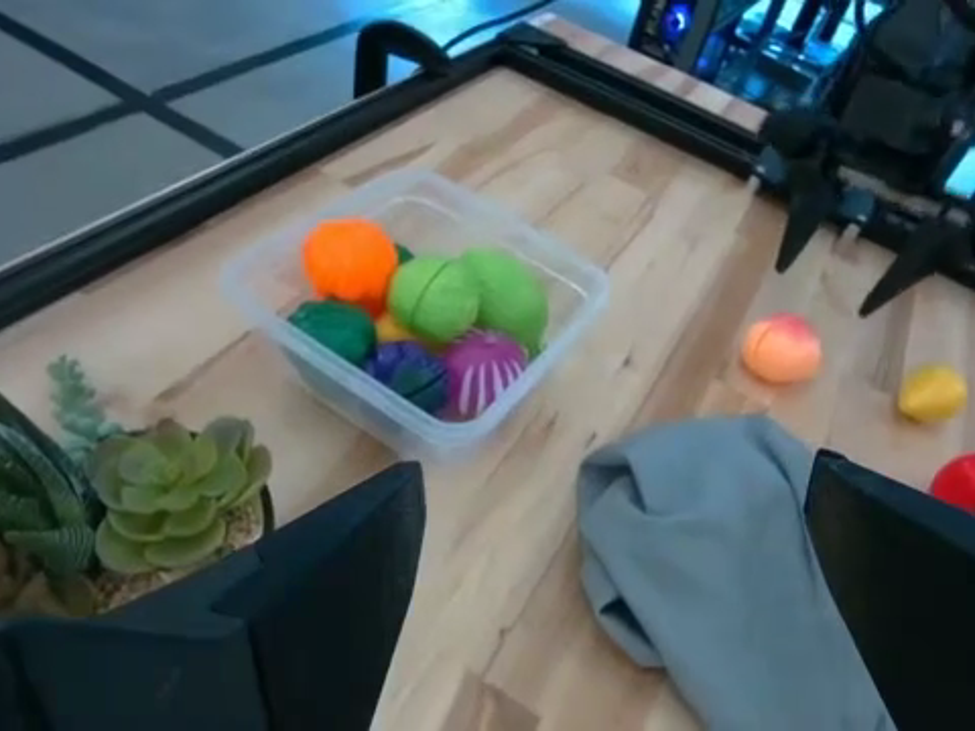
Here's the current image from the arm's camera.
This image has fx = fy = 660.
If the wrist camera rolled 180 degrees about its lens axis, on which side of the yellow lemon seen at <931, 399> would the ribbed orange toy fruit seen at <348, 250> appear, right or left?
right
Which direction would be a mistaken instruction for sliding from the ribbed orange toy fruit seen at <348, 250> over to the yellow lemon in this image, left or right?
left
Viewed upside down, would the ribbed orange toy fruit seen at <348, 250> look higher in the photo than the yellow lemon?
no
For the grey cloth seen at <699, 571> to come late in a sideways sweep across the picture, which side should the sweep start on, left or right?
left
